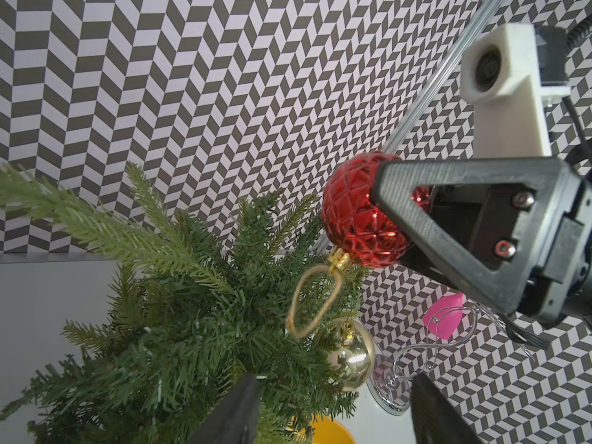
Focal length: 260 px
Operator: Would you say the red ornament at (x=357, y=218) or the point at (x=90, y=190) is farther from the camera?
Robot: The point at (x=90, y=190).
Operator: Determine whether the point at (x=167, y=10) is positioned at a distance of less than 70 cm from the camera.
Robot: Yes.
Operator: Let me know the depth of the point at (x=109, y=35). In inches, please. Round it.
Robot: About 14 in.
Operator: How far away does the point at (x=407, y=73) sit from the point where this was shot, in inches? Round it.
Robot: About 26 in.
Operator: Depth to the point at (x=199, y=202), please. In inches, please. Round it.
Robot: About 23 in.
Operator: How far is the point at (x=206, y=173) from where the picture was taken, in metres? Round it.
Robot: About 0.55 m.
